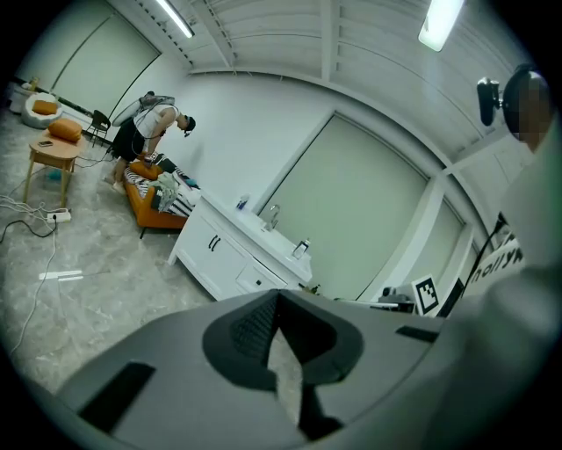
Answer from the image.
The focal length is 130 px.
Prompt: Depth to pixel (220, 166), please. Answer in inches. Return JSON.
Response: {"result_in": 58.6}

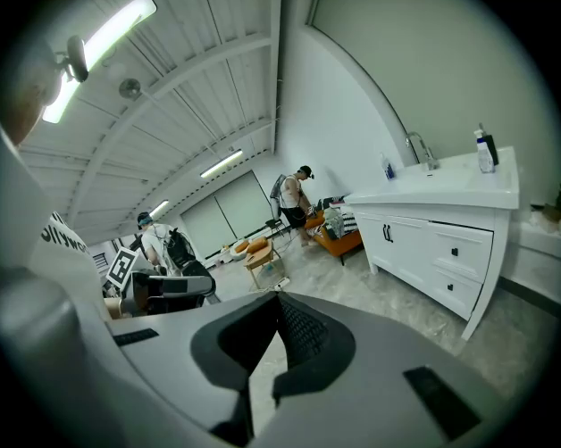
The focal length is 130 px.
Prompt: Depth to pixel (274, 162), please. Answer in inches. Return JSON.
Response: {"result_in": 169.9}

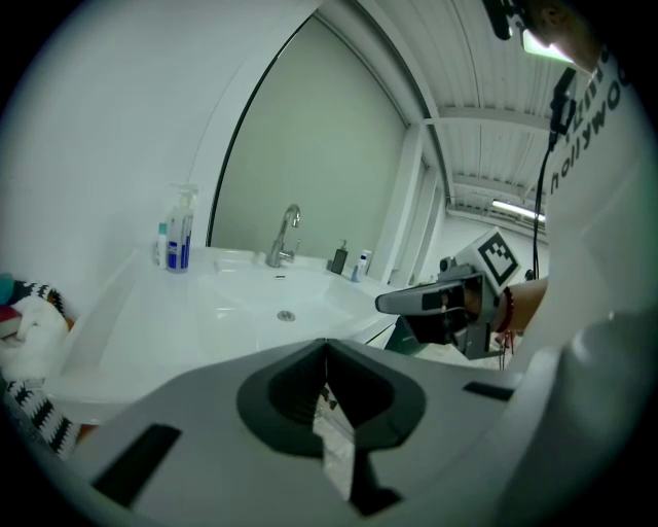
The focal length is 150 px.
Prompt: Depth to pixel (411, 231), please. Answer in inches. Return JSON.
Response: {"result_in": 93.6}

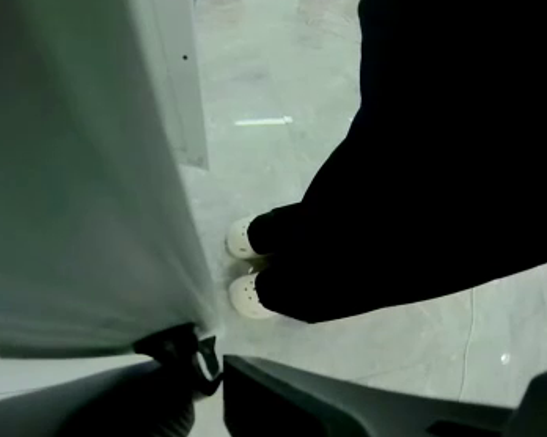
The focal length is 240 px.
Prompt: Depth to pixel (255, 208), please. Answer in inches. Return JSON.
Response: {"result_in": 30.0}

